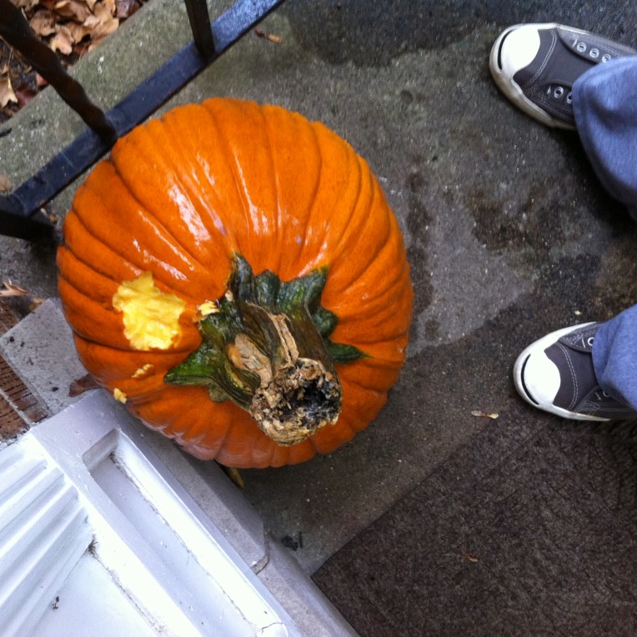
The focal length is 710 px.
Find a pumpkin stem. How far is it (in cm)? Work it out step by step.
Pixel: (271, 353)
Edge pixels: (233, 259), (313, 432)
Span in the image = √((313 - 233)² + (432 - 259)²) = 191 px
Physical span ≈ 15.3 cm
Distance from the camera = focal length · physical span / span in the image = 710 · 15.3 / 191 = 56.9 cm
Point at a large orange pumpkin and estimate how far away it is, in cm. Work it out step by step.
Pixel: (238, 283)
Edge pixels: (137, 127), (343, 443)
Span in the image = √((343 - 137)² + (443 - 127)²) = 377 px
Physical span ≈ 33.4 cm
Distance from the camera = focal length · physical span / span in the image = 710 · 33.4 / 377 = 62.9 cm
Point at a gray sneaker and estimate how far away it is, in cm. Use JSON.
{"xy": [549, 67], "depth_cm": 93.0}
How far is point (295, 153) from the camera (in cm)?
64.3
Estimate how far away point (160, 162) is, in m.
0.63
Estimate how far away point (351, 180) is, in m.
0.65
